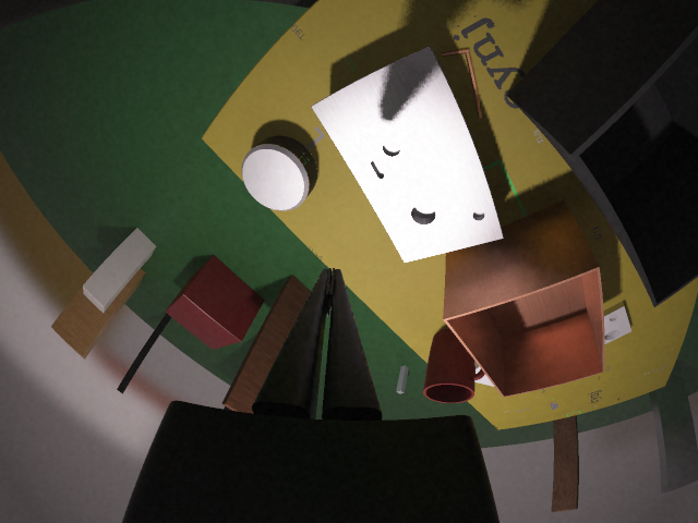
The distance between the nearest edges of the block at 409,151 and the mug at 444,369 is 0.19 metres.
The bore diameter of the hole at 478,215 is 0.01 metres.
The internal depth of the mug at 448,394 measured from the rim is 0.09 metres.
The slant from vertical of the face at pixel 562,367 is 0 degrees.
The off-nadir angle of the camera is 46 degrees.
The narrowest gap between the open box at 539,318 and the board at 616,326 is 0.02 metres.
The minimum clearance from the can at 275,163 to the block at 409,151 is 0.05 metres.
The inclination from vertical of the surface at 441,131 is 90 degrees.
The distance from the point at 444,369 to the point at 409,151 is 0.31 metres.
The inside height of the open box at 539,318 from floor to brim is 0.11 metres.
